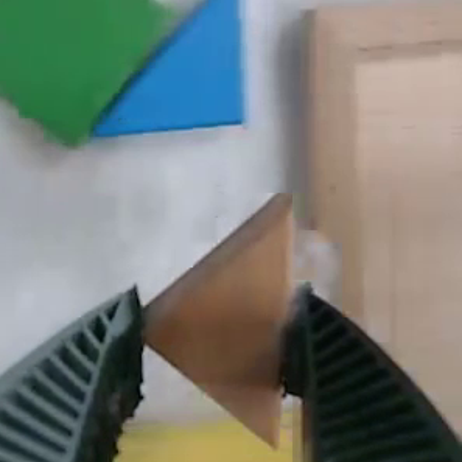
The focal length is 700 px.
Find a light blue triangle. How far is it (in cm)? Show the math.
Pixel: (190, 73)
Opposite edges: (161, 48), (241, 119)
Apparent size = √((241 - 161)² + (119 - 48)²) = 107 px
True size ≈ 2.4 cm
Depth = focal length × true size / apparent size = 700 × 2.4 / 107 = 15.7 cm
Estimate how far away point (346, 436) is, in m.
0.092
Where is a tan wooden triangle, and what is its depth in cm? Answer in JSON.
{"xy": [227, 315], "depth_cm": 11.5}
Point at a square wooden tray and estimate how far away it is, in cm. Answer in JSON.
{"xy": [442, 241], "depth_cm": 17.3}
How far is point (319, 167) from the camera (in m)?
0.168
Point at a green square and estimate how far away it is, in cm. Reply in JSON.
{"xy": [56, 27], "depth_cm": 15.1}
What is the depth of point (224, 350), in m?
0.117
